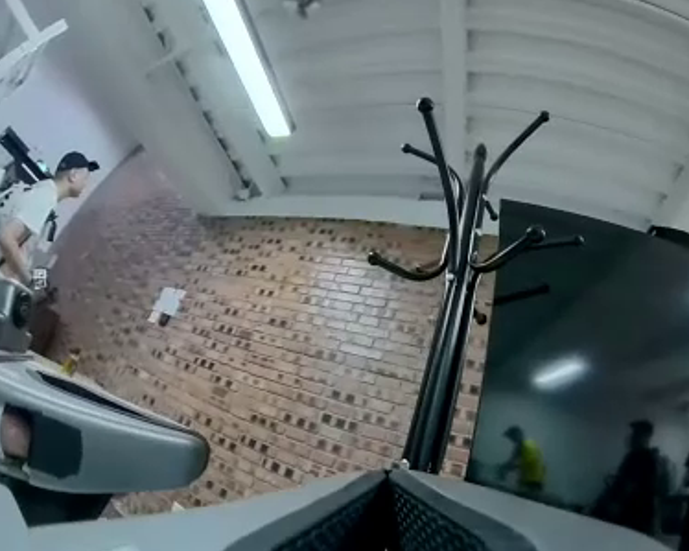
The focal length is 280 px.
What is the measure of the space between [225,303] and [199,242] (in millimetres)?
733

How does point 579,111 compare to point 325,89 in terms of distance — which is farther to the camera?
point 325,89

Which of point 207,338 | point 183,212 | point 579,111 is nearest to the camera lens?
point 579,111

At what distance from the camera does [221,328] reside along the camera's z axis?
1.510m

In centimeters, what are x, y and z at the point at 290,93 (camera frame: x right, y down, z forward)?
(-35.1, -110.7, 161.1)

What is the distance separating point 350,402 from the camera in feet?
3.503

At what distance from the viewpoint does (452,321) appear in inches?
11.57

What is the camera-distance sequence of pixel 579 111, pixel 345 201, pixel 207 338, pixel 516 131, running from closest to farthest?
pixel 579 111 → pixel 516 131 → pixel 207 338 → pixel 345 201

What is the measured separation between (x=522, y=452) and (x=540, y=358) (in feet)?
0.457

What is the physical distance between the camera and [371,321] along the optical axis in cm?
127.6

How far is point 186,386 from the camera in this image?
135.7 cm

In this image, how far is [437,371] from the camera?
0.864ft

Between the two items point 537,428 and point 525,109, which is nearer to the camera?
point 537,428

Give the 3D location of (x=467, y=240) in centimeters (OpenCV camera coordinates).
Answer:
(16.0, -5.1, 34.7)

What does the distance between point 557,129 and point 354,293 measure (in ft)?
4.470

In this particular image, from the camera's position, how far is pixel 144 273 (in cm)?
209.6

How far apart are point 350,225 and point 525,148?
1091 mm

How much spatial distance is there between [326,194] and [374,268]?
0.846 metres

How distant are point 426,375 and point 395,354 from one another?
91.7cm

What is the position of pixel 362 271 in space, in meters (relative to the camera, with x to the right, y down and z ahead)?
(0.091, -0.021, 1.470)

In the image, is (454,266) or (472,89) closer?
(454,266)

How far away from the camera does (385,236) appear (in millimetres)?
1571

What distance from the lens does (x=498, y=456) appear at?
0.265 m
